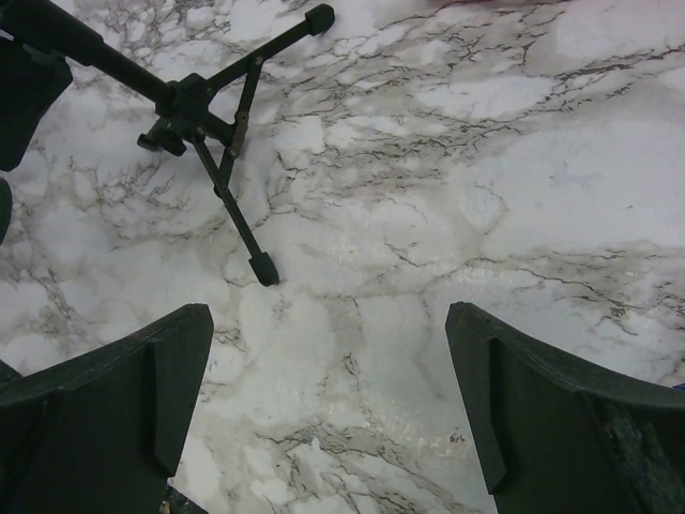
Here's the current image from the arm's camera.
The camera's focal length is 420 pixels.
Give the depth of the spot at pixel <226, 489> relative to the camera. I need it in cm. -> Somewhere near 26.8 cm.
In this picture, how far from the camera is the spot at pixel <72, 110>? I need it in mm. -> About 455 mm from the camera.
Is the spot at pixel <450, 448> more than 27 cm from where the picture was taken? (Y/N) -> N
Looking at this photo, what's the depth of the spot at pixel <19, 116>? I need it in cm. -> About 21.3 cm from the camera.
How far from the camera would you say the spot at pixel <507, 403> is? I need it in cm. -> 9.6 cm, roughly.
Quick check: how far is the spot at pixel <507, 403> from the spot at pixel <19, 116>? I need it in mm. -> It comes to 259 mm.
